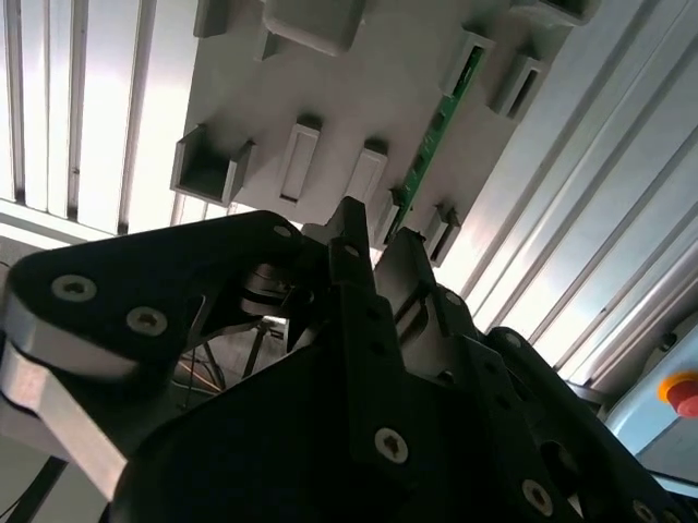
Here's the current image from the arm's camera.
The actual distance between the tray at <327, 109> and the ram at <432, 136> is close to 70 mm.
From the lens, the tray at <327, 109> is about 281 mm away.
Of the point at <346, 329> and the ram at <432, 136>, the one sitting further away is the ram at <432, 136>.
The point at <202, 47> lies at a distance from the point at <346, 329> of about 247 mm.
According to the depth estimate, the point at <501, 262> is 343 mm from the camera.
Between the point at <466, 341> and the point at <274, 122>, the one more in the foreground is the point at <466, 341>.
